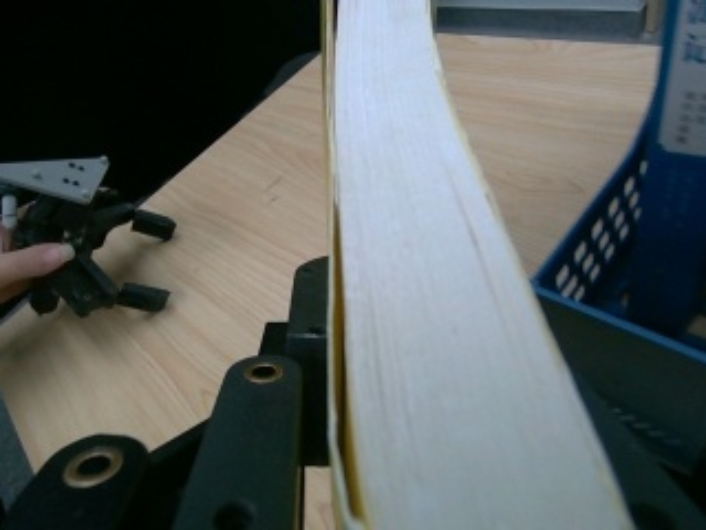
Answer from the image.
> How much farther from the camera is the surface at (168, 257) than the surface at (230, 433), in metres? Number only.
0.402
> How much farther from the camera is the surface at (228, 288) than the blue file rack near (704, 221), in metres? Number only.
0.208
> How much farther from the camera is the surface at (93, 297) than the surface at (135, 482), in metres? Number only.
0.319
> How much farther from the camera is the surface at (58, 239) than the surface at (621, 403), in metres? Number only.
0.157
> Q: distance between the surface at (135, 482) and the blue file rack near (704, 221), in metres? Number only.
0.229
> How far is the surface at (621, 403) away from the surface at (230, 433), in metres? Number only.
0.222
